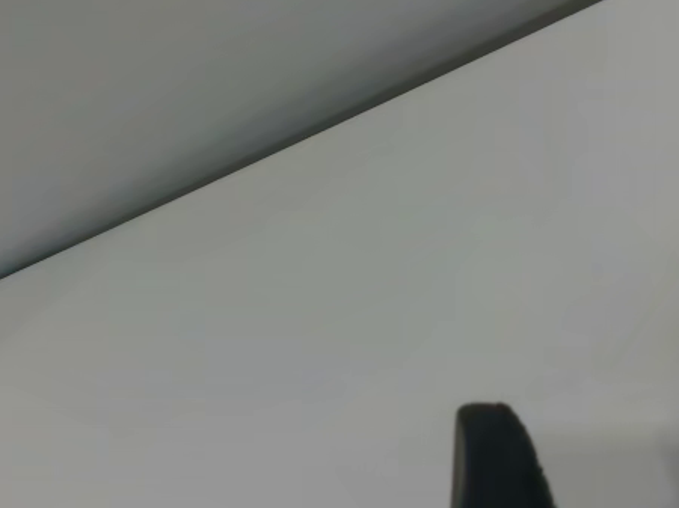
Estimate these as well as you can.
- How far does point column 539, row 175 lie from the point of view of this shot? I need it in mm.
- It's 463 mm away.
- How far is point column 216, row 370 from me, looking through this camera? I need it in mm.
- 487 mm, roughly.
- Give me the depth of point column 163, row 258. I need it in mm.
- About 537 mm from the camera.
- Determine the distance from point column 486, row 14 to point column 163, row 258. I need it in mm.
- It comes to 241 mm.
- Depth to point column 486, row 14, please. I need it in mm.
- About 559 mm from the camera.
